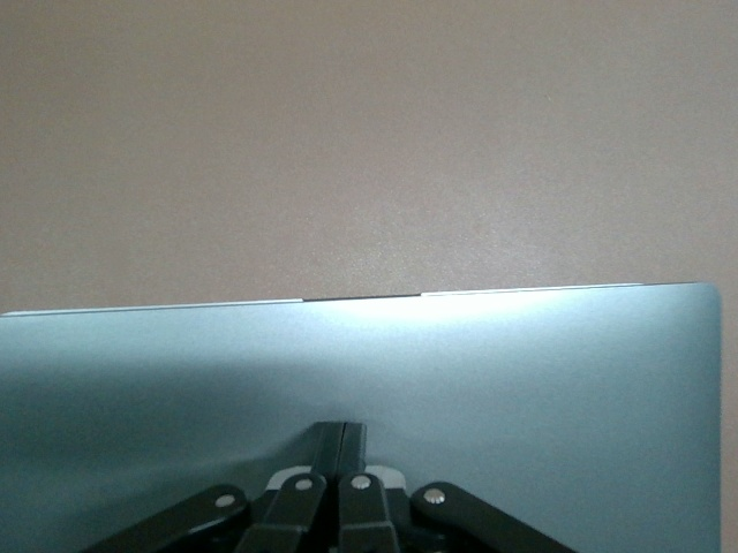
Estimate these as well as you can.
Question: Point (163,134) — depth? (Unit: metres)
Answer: 0.202 metres

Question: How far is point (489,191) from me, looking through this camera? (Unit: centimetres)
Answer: 22.4 centimetres

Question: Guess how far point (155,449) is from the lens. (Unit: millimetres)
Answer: 179 millimetres

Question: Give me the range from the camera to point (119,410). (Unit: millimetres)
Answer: 179 millimetres

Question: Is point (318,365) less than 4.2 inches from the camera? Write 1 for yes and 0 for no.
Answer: 0

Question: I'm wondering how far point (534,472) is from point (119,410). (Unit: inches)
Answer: 7.1 inches

